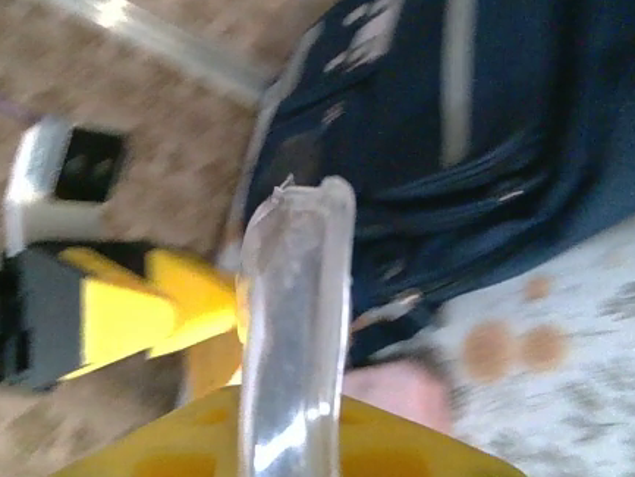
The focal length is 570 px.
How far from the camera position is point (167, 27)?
2.852 ft

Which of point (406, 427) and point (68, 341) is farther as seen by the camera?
point (68, 341)

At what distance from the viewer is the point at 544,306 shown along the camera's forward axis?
14.24 inches

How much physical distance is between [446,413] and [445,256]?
103 millimetres

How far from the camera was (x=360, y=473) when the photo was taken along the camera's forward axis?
7.5 centimetres

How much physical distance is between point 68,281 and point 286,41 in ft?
2.295

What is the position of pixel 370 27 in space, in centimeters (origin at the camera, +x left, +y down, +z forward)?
(-4.9, -19.6, 52.3)

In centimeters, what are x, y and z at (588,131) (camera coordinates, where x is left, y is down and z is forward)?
(-13.9, -5.6, 30.2)

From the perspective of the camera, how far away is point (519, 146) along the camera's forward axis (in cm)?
32.2

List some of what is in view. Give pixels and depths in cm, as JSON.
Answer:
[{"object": "pack", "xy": [502, 81], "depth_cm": 34.4}, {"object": "backpack", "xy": [531, 66], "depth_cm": 33.2}]

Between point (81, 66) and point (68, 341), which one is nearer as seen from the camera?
point (68, 341)

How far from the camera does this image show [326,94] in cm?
53.0

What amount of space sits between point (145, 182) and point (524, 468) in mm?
680

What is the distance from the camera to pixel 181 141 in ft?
2.947

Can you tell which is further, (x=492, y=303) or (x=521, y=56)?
(x=492, y=303)

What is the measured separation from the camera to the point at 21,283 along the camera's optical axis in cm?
24.7

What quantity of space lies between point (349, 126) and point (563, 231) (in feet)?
0.678

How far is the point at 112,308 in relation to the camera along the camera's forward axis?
0.740 feet
